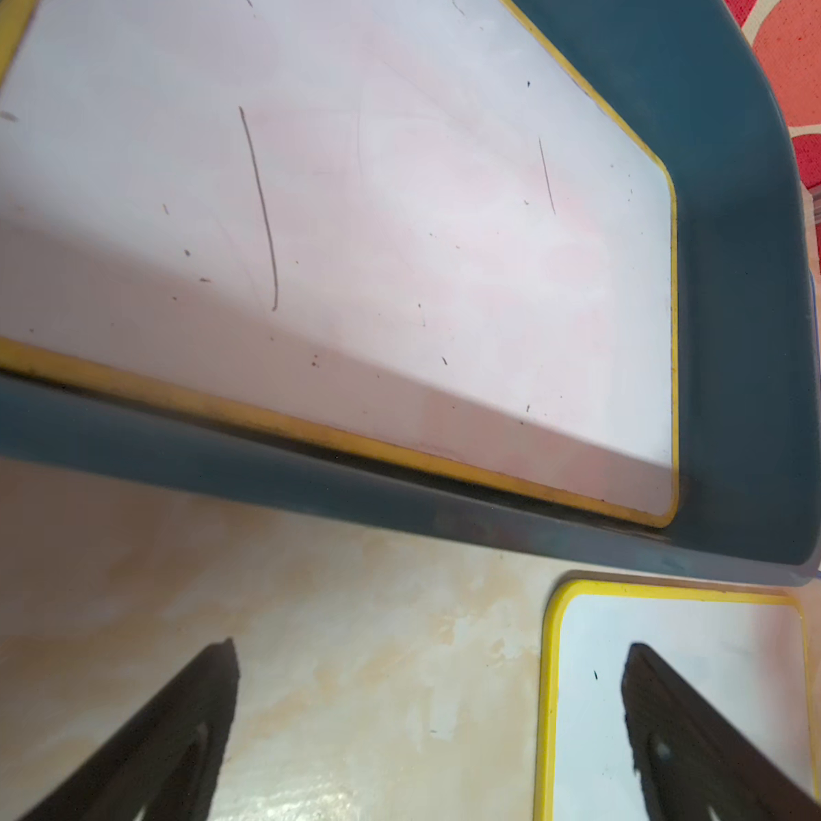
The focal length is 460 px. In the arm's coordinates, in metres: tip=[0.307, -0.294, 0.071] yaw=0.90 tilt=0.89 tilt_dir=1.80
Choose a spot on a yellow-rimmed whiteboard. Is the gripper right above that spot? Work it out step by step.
Yellow-rimmed whiteboard: at (313, 220)
Going straight down, the gripper lands at: (322, 610)
Offset right in the picture ≈ -0.013 m
Offset up in the picture ≈ 0.111 m
Picture right, in the arm's axes = (cos(yaw), sin(yaw)) = (cos(0.90), sin(0.90)) = (0.622, 0.783)
Picture up, in the arm's axes = (-sin(yaw), cos(yaw)) = (-0.783, 0.622)
Move = offset right × picture right + offset up × picture up = -0.013 × (0.622, 0.783) + 0.111 × (-0.783, 0.622) = (-0.095, 0.059) m
New position = tip + move = (0.307, -0.294) + (-0.095, 0.059) = (0.212, -0.235) m
Length of the move = √((-0.095)² + 0.059²) = 0.112 m
Lined up (within 0.02 m)? 0.112 ≥ 0.02, so no
